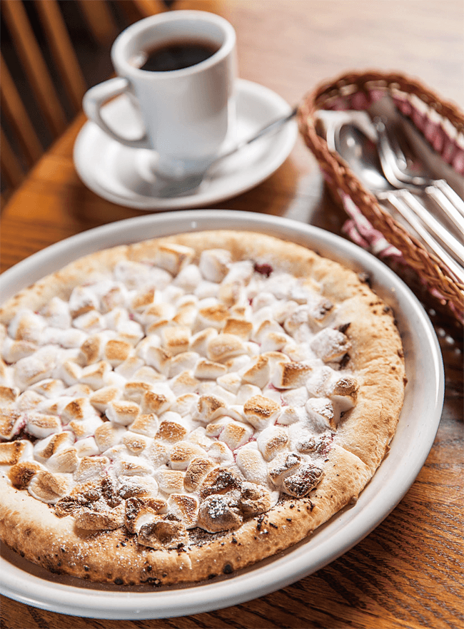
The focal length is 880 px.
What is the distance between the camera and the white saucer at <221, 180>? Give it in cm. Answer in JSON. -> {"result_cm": 59}
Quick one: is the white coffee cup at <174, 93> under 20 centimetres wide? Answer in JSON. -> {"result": true}
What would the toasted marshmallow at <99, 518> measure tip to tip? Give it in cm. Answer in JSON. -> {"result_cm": 2}
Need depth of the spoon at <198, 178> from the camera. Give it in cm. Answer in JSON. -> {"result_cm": 59}
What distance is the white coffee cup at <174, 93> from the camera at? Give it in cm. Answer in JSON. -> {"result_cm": 54}
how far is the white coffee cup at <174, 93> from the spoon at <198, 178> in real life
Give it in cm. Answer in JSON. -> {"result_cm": 7}
